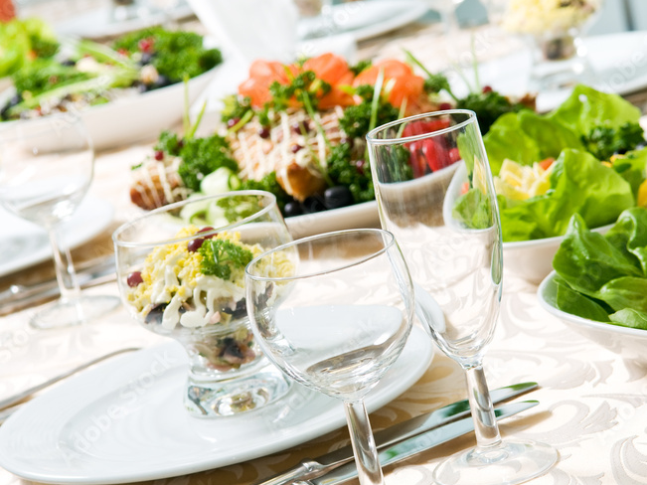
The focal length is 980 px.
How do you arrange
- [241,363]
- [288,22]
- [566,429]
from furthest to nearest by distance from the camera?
[288,22] > [241,363] > [566,429]

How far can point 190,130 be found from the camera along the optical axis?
1455 millimetres

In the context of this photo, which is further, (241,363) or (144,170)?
(144,170)

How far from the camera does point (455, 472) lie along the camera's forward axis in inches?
25.5

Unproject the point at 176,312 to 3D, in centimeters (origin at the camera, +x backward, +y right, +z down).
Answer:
(-81, -12, 6)

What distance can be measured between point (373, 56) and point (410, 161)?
1589 mm

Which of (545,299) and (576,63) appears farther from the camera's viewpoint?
(576,63)

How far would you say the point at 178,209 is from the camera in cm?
95

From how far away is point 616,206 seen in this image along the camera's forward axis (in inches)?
37.1

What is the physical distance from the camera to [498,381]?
2.60 feet

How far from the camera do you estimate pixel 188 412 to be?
838 millimetres

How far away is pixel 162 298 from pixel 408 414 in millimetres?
225

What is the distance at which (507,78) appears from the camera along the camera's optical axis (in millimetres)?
1714

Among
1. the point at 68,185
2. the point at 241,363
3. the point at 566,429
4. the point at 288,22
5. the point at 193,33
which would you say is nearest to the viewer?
the point at 566,429

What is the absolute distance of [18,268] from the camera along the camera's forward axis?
136 cm

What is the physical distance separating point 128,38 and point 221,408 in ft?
5.76

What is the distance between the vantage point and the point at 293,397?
0.82 metres

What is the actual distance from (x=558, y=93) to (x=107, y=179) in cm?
80

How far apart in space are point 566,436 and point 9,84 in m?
2.16

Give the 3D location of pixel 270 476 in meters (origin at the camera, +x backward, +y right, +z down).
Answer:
(-0.71, -0.04, 0.17)

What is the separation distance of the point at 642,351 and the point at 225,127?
35.3 inches

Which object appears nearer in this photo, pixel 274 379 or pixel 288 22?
pixel 274 379

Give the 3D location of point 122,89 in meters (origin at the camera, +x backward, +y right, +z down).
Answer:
(-2.06, -0.42, -0.32)
